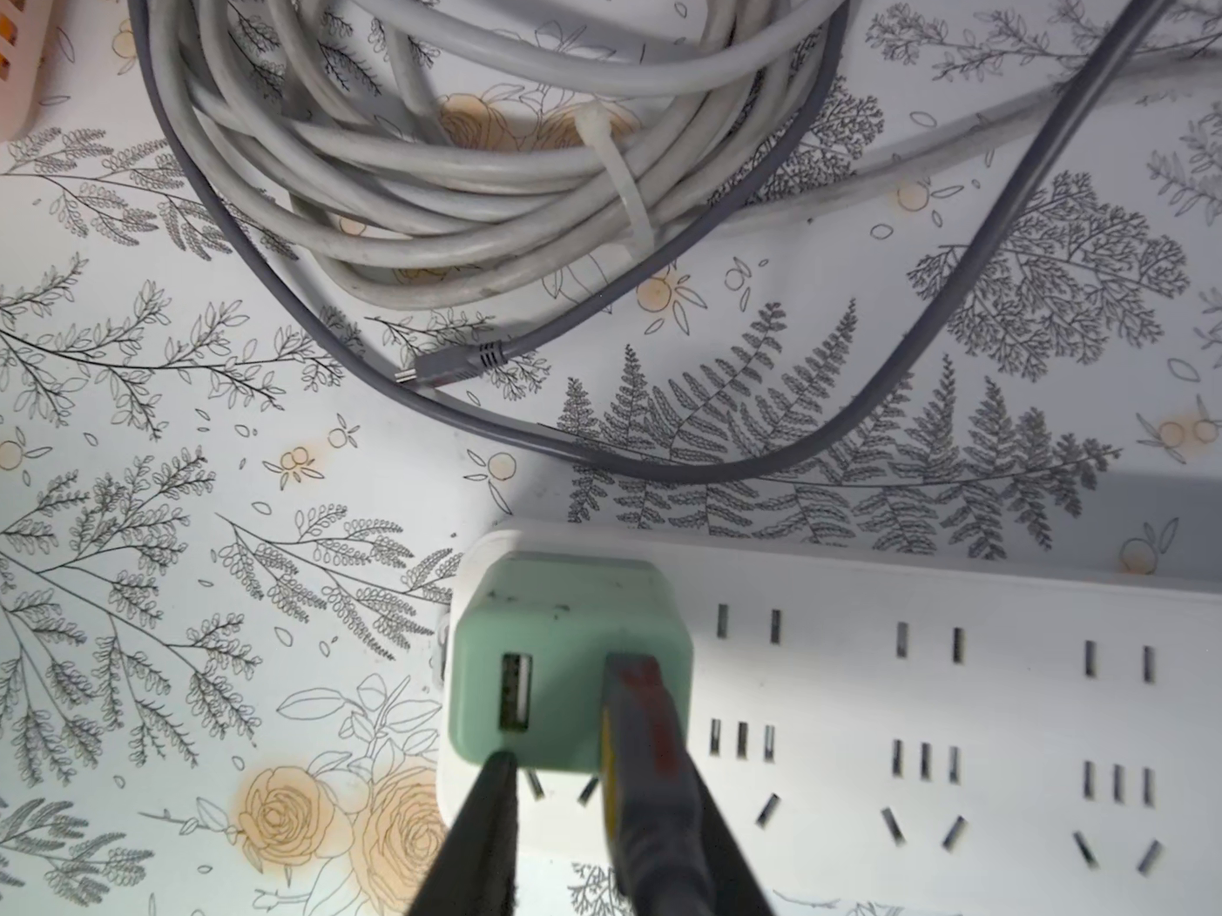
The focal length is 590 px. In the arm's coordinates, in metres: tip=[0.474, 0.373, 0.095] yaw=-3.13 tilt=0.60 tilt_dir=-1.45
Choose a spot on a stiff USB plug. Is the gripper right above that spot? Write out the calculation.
Stiff USB plug: pixel (640, 737)
Spot straight below the gripper: (582, 783)
Gap right in the picture ≈ 0.009 m
Gap up in the picture ≈ 0.013 m
Picture right, in the arm's axes = (cos(yaw), sin(yaw)) = (cos(-3.13), sin(-3.13)) = (-1.000, -0.012)
Picture up, in the arm's axes = (-sin(yaw), cos(yaw)) = (0.012, -1.000)
Move = gap right × picture right + gap up × picture up = 0.009 × (-1.000, -0.012) + 0.013 × (0.012, -1.000) = (-0.009, -0.013) m
Target = tip + move = (0.474, 0.373) + (-0.009, -0.013) = (0.465, 0.360) m
Length of the move = √((-0.009)² + (-0.013)²) = 0.016 m
Lined up (within 0.02 m)? 0.016 < 0.02, so yes
